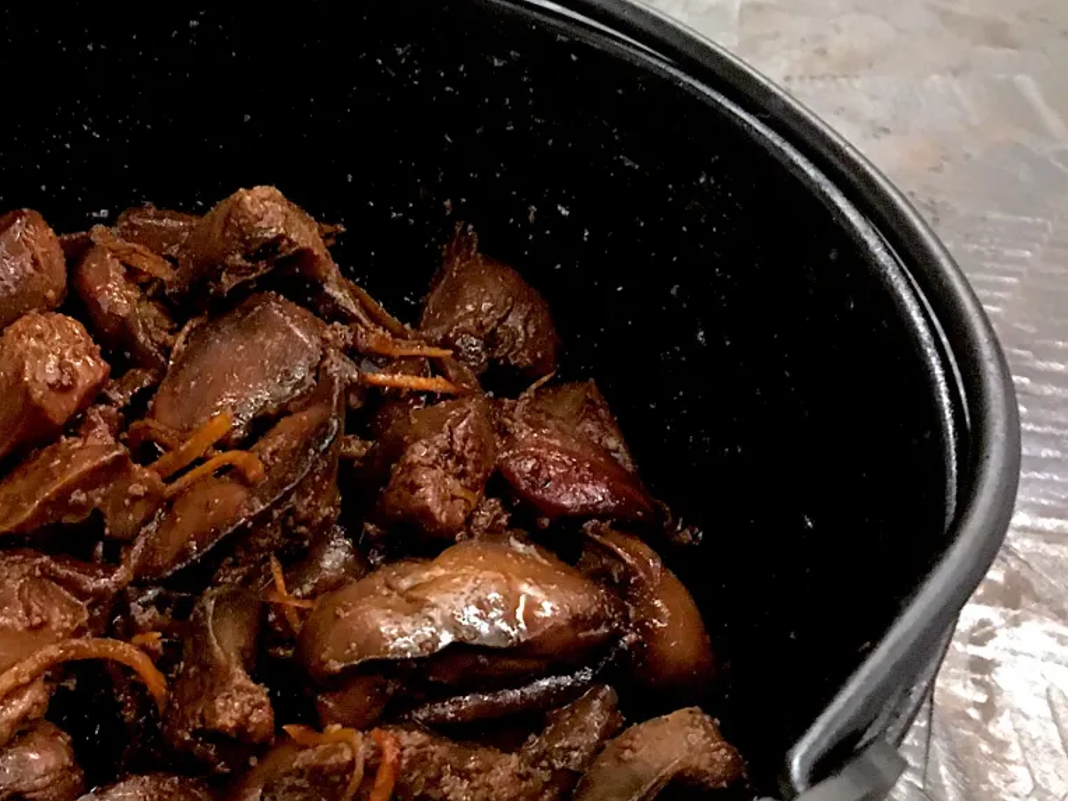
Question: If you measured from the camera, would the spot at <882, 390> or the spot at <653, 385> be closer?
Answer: spot at <882, 390>

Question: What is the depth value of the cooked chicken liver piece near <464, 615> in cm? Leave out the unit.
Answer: 27.5

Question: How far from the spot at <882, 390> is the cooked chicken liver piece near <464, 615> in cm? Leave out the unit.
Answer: 7.1

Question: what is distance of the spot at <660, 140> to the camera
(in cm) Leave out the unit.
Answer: 31.1

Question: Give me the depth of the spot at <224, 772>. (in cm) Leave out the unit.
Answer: 27.6

